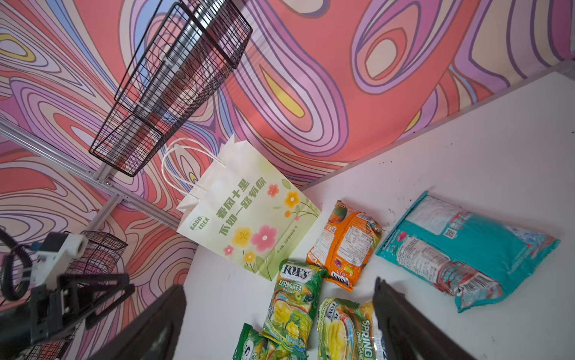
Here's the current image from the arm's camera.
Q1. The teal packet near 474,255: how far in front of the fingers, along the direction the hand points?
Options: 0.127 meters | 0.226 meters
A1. 0.127 meters

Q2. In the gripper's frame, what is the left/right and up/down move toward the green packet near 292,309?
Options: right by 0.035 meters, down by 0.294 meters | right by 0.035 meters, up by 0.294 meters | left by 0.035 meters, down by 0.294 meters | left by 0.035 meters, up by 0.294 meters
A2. right by 0.035 meters, down by 0.294 meters

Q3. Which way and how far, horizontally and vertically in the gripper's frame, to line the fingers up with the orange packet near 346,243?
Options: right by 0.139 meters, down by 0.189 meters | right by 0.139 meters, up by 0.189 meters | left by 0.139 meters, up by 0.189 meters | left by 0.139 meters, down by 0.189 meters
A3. right by 0.139 meters, down by 0.189 meters

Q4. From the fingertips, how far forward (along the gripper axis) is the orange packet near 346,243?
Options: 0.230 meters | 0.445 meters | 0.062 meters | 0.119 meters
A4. 0.230 meters

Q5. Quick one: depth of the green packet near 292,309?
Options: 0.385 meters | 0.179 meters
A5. 0.385 meters

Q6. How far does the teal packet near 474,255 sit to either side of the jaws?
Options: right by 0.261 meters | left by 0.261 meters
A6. right by 0.261 meters

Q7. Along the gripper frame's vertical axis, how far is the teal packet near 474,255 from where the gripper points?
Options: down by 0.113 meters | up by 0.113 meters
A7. down by 0.113 meters

